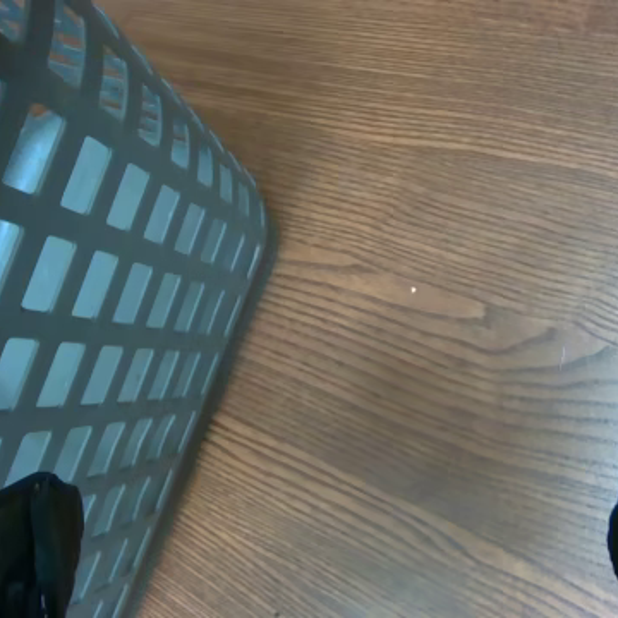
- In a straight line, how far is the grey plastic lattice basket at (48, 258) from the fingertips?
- 142mm
